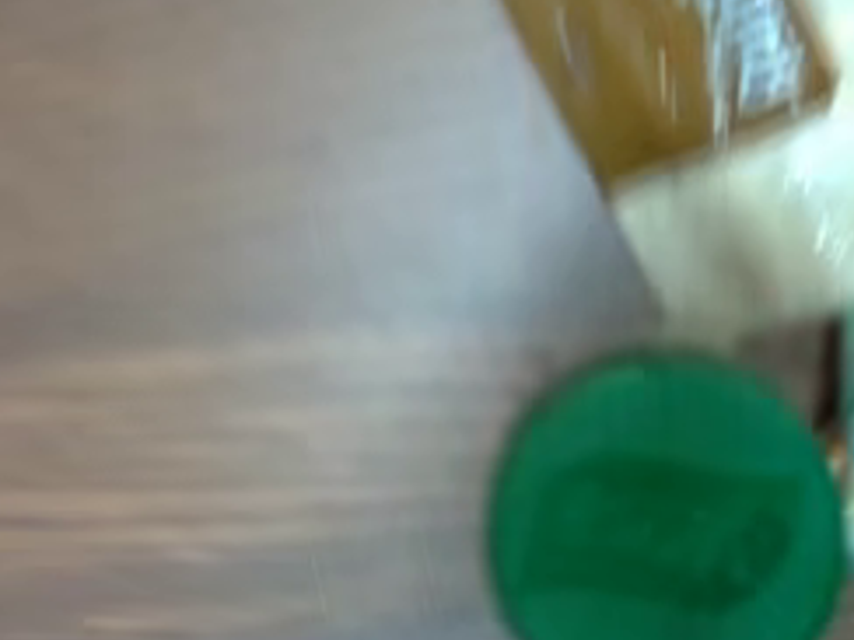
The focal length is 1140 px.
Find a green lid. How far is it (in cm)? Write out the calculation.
Position in the image: (666, 512)
Edge pixels: (491, 535), (838, 535)
Apparent span = 838 - 491 = 347 px
Actual span ≈ 6.2 cm
Distance from the camera = focal length · actual span / apparent span = 1140 · 6.2 / 347 = 20.4 cm
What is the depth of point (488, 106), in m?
0.289
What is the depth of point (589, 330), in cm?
28.8
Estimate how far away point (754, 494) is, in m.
0.202
